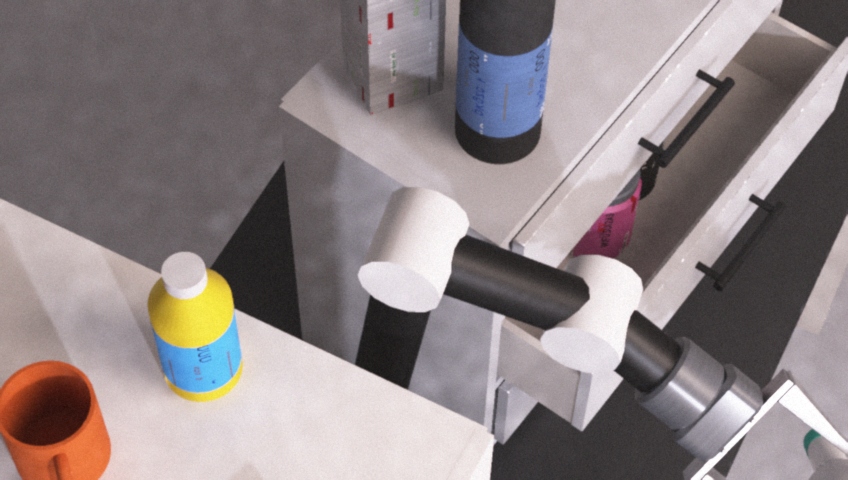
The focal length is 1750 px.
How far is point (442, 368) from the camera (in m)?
1.72
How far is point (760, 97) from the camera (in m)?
1.89
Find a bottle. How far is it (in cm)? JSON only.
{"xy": [195, 329], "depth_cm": 120.6}
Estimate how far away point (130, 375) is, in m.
1.30
